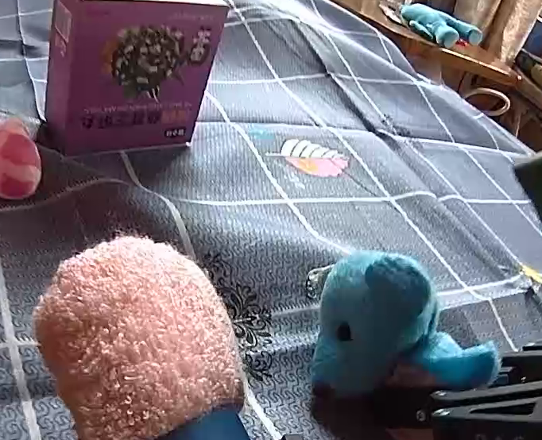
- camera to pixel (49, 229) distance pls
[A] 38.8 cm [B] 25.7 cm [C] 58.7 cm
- B
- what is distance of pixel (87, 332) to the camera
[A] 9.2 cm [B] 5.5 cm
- A
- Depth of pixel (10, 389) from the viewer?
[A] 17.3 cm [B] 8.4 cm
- A
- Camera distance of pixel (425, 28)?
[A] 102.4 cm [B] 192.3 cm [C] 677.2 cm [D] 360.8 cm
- A
